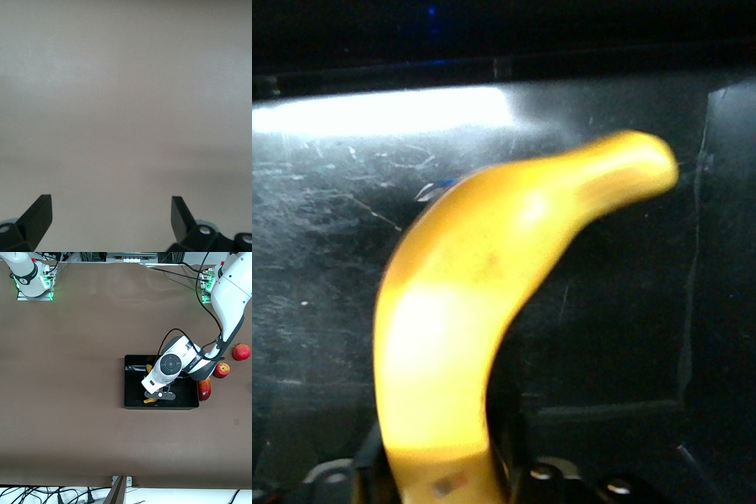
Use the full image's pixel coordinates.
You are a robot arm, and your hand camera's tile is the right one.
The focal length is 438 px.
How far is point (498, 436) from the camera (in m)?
0.15
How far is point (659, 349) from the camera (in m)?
0.16
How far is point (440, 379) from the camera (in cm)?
12.6
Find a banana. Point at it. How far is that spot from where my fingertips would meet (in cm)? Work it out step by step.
Where the fingertips would meet: pixel (452, 439), depth: about 16.4 cm
Banana: pixel (454, 338), depth: about 12.4 cm
Ahead = object depth - fingertip depth = 12.4 - 16.4 = -4.0 cm
Right of the fingertips: about 0.3 cm
Down from the fingertips: about -4.4 cm
Distance = sqrt(ahead^2 + right^2 + down^2) = sqrt((-4.0)^2 + 0.3^2 + (-4.4)^2) = 6.0 cm
